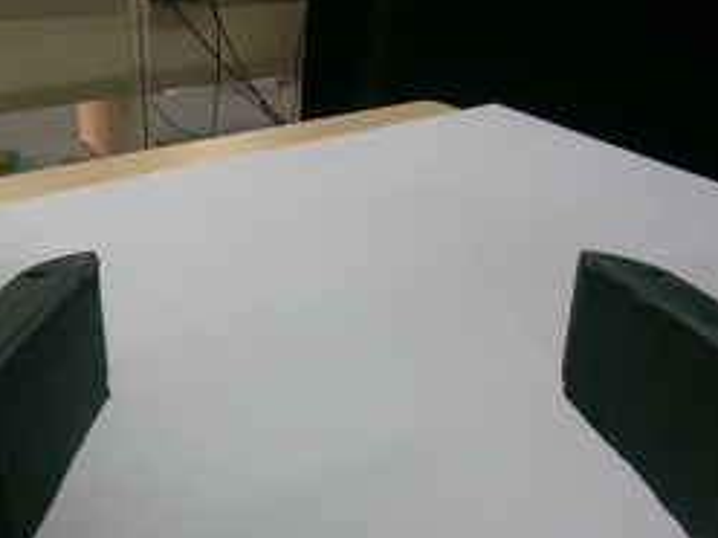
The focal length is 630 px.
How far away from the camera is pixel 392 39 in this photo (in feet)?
4.884

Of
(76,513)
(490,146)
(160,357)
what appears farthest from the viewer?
(490,146)

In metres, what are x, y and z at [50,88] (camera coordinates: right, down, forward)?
(-0.808, -0.474, 1.544)

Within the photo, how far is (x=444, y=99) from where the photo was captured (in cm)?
146.8

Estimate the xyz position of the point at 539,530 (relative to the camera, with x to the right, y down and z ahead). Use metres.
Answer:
(0.068, 0.100, 0.254)

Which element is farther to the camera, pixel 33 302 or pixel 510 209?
pixel 510 209

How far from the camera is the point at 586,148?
63.5 cm

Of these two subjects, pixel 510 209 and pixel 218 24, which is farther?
pixel 218 24

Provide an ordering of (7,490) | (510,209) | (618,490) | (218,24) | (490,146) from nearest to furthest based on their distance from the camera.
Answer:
(7,490) < (618,490) < (510,209) < (490,146) < (218,24)

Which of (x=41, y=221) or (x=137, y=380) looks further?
(x=41, y=221)

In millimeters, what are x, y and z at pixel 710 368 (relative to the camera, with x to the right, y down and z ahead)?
(40, 11, 78)

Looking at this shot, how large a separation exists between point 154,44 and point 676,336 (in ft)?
5.873

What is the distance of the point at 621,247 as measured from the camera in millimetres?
464

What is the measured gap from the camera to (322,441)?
27.7cm

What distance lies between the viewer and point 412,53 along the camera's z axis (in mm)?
1519

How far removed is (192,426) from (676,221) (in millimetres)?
408

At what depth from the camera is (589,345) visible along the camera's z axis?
0.099 meters

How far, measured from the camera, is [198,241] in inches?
16.12

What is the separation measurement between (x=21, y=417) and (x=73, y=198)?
415 mm

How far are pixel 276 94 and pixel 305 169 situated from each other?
154.9 cm

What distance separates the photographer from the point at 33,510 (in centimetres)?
7.2

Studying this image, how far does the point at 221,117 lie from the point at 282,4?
394mm

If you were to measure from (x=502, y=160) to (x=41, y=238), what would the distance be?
1.301 feet
